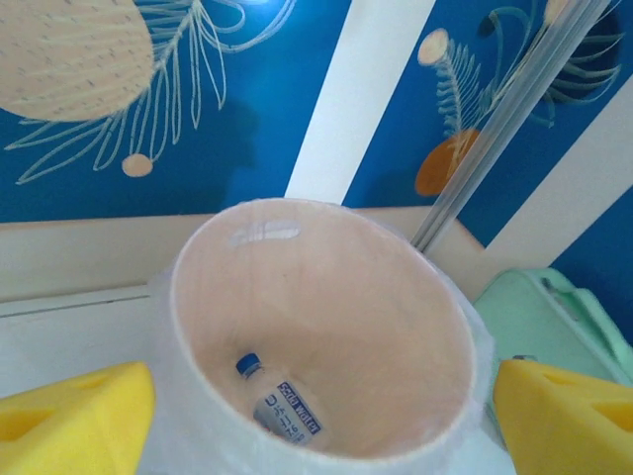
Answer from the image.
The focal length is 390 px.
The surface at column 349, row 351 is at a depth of 493 mm.
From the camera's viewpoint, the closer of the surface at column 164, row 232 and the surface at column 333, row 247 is the surface at column 333, row 247.
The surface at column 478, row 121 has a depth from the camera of 723 mm.
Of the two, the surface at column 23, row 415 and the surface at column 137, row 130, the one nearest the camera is the surface at column 23, row 415.
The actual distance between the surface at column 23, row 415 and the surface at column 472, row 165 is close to 821 mm.
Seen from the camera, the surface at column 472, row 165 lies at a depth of 784 mm.
